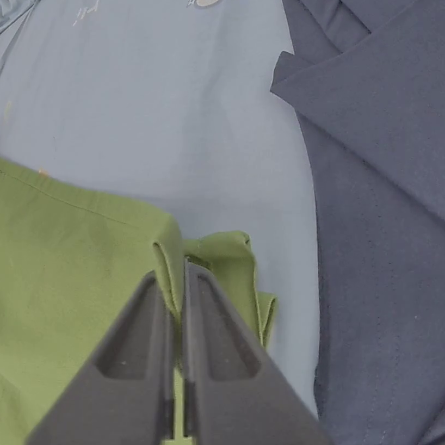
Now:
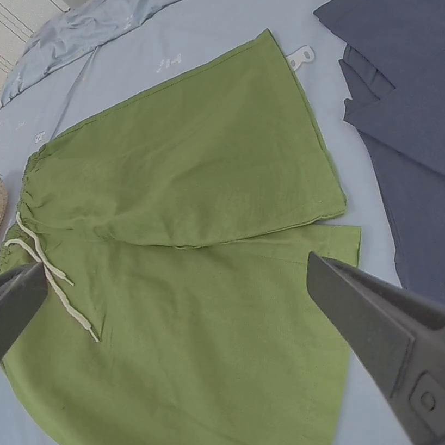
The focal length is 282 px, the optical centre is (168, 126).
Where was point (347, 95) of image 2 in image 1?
[286, 46]
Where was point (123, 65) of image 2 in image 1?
[49, 20]
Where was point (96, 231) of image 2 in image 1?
out of view
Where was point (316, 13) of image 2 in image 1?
out of view
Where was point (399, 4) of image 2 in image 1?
out of view
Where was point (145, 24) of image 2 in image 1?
out of view
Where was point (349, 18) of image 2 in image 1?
out of view
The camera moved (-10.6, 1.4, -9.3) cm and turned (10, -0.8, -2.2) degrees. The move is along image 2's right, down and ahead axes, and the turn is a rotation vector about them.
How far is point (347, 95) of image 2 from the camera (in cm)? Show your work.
In image 1: (286, 46)
Lens distortion: too large to triangulate
Depth by eye ≈ 25.1 cm
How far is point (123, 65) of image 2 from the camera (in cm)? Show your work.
In image 1: (49, 20)
Lens distortion: too large to triangulate
Depth by eye ≈ 59.2 cm
